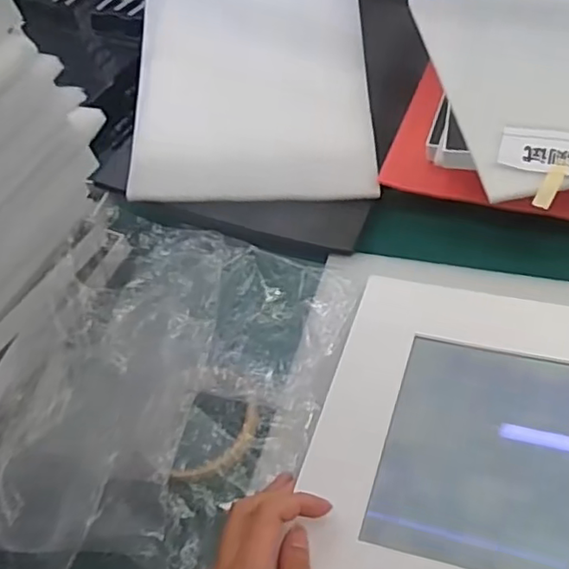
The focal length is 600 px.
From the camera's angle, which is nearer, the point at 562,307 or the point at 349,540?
the point at 349,540

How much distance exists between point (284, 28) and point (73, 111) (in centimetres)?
32.1

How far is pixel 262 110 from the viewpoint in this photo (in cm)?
60.7

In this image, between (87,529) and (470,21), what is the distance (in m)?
0.551

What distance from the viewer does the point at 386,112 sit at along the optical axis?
1.978ft

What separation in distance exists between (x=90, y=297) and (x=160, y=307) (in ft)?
0.174

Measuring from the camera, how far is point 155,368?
490 millimetres

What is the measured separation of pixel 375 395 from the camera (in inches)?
16.87

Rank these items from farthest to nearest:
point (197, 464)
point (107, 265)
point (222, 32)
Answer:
point (222, 32) > point (107, 265) > point (197, 464)

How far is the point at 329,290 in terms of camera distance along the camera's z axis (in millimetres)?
510

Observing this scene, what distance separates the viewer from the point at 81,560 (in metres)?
0.429

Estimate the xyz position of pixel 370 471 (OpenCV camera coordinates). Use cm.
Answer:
(6.0, 12.5, 39.4)

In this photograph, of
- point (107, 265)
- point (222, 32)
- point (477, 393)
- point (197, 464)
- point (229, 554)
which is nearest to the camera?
point (229, 554)

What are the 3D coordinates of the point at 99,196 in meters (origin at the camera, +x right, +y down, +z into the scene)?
(-0.161, -0.080, 0.583)

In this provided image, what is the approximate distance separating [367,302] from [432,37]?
0.280 m

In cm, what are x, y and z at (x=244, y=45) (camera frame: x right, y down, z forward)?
(-3.7, -25.5, 65.8)

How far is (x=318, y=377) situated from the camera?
453mm

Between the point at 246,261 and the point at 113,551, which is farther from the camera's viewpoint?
the point at 246,261

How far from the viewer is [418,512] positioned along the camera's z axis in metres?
0.370

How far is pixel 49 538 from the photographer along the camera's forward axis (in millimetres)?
446

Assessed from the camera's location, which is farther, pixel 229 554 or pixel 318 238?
pixel 318 238

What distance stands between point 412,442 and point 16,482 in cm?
28.9

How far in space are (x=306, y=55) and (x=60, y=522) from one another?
49.5 centimetres
